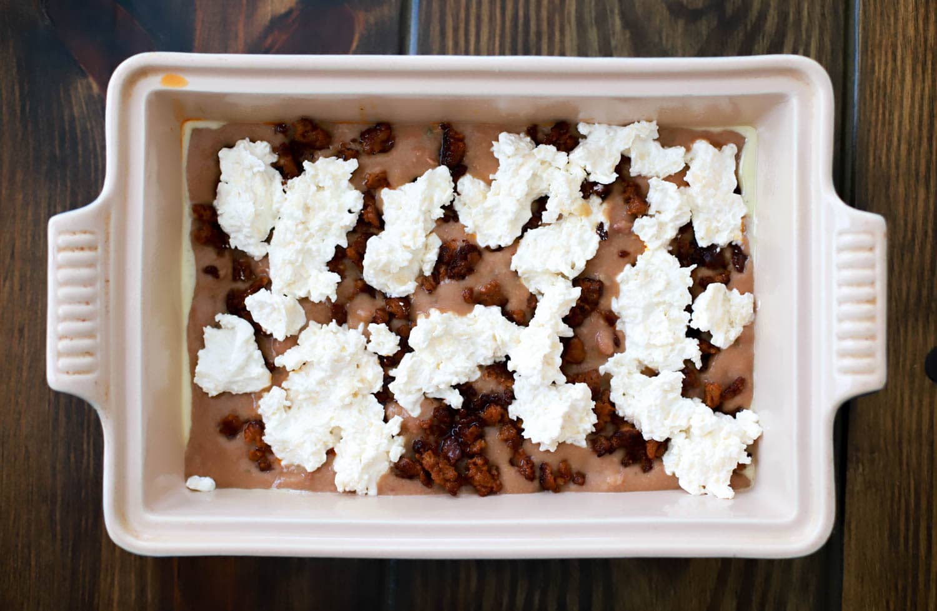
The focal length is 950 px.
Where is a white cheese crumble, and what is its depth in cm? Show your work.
Location: (333, 410)
Edge pixels: (307, 327), (359, 492)
Span in pixels = √((359 − 307)² + (492 − 327)²) = 173 px
Physical span ≈ 8.4 cm
Depth = focal length × physical span ÷ span in pixels = 950 × 8.4 ÷ 173 = 46.1 cm
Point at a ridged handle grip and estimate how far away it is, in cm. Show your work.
Location: (78, 302)
Edge pixels: (78, 395), (80, 208)
Span in pixels = √((80 − 78)² + (395 − 208)²) = 187 px
Physical span ≈ 8.1 cm
Depth = focal length × physical span ÷ span in pixels = 950 × 8.1 ÷ 187 = 41.1 cm
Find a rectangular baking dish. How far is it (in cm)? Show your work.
Location: (688, 93)
Edge pixels: (52, 307), (884, 301)
Span in pixels = √((884 − 52)² + (307 − 301)²) = 832 px
Physical span ≈ 37.5 cm
Depth = focal length × physical span ÷ span in pixels = 950 × 37.5 ÷ 832 = 42.8 cm
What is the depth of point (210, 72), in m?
0.422
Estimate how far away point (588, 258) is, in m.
0.462
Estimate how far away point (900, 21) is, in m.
0.471
